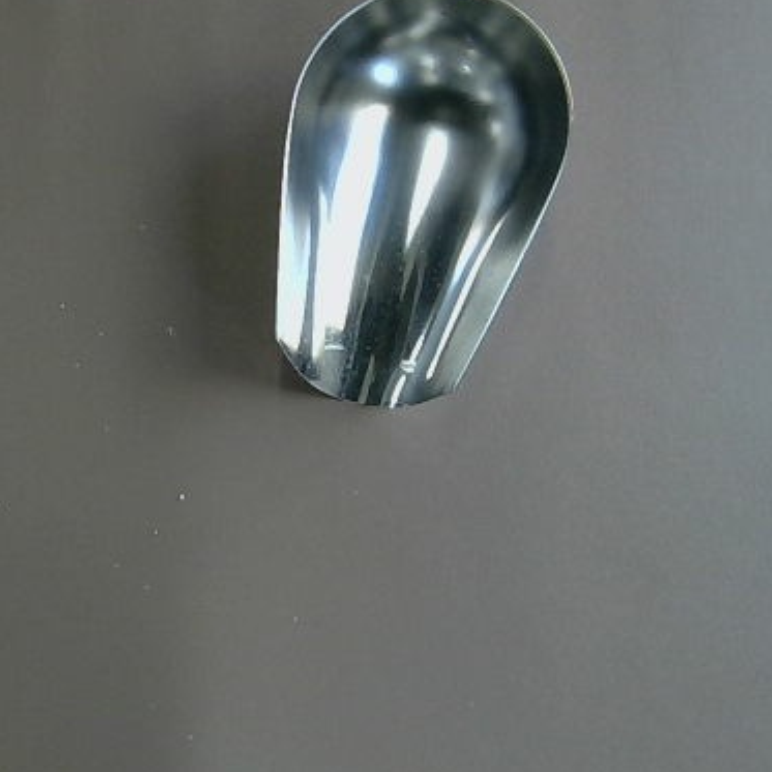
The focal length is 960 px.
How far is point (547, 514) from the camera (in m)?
0.349
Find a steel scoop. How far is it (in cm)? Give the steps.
Location: (431, 114)
Edge pixels: (290, 119), (563, 153)
Size in the image = √((563 - 290)² + (153 - 119)²) = 275 px
True size ≈ 9.4 cm
Depth = focal length × true size / size in the image = 960 × 9.4 / 275 = 32.8 cm
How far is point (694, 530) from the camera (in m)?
0.346
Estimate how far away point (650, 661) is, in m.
0.341
